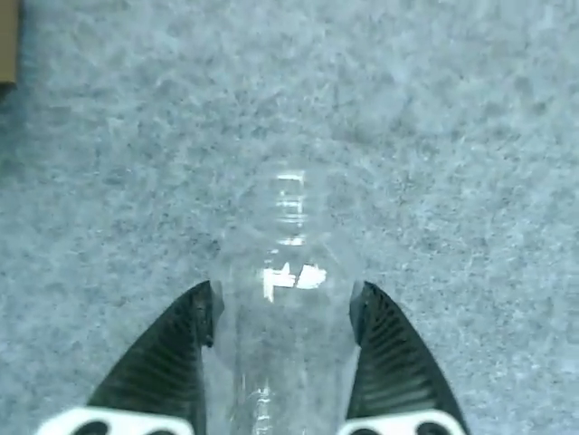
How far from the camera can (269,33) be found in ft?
0.442

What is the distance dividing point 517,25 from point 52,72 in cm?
15.6

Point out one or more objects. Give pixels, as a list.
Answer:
- glossy clear plastic bottle (289, 273)

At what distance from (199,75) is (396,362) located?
0.349 ft

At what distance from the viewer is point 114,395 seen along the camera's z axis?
0.077 meters

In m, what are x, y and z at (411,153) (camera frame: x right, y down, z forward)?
(0.040, -0.023, 0.146)

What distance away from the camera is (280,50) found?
13.6 cm

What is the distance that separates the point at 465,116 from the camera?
145mm

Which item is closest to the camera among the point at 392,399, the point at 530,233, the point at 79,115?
the point at 392,399

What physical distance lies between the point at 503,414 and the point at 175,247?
0.493ft

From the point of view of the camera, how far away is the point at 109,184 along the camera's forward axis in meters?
0.140

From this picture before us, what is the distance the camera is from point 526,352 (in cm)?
16.6

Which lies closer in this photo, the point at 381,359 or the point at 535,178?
the point at 381,359

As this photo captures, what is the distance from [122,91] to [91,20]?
23 millimetres

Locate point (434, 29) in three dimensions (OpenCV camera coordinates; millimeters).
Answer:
(46, -64, 139)

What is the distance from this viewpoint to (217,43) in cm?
13.4

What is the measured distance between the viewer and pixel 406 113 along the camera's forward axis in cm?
14.3

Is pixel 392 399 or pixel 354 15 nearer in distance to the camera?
pixel 392 399
